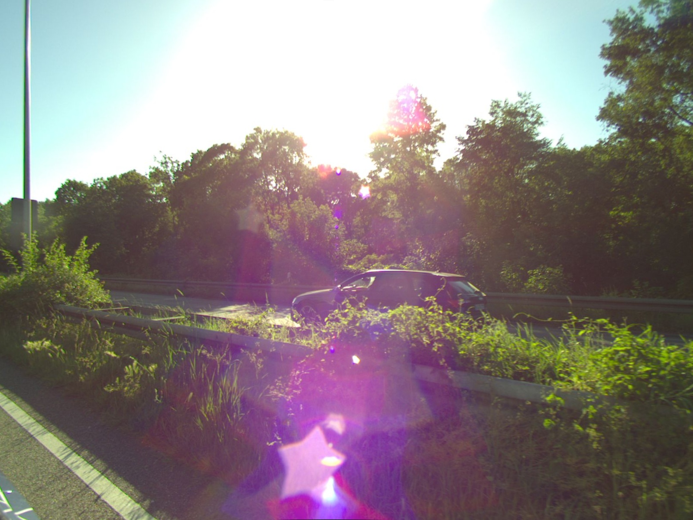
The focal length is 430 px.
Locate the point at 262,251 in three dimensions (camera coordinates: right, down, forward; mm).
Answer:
(-4978, -457, 25397)

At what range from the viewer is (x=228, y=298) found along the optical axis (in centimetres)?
2050

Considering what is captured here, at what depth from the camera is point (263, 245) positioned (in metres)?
28.3

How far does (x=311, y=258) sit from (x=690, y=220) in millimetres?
17768

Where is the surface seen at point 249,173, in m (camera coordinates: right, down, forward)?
(-11.04, -9.54, 48.37)

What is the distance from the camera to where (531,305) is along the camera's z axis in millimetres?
7363

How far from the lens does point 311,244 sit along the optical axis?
25180 mm

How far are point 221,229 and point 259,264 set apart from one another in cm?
329

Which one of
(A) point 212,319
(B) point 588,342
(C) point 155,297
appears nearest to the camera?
(B) point 588,342

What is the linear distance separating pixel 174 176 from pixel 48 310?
58.3 m

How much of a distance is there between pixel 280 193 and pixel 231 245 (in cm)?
3248

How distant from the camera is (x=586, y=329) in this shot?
4125 mm

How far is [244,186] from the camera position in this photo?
169 ft

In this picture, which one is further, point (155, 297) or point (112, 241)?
point (112, 241)

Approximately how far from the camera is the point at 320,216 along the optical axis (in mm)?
25123

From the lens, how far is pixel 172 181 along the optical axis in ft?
214

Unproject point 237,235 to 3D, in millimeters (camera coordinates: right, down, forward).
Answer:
(-6588, -1454, 25742)

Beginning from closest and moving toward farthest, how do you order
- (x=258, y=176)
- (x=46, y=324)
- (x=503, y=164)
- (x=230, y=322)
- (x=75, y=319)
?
1. (x=75, y=319)
2. (x=46, y=324)
3. (x=230, y=322)
4. (x=503, y=164)
5. (x=258, y=176)

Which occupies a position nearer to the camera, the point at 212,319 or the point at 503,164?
the point at 212,319

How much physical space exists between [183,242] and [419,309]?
158 feet

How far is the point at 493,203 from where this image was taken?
2774cm

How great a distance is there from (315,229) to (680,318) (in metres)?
16.9

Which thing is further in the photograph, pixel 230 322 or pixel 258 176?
pixel 258 176
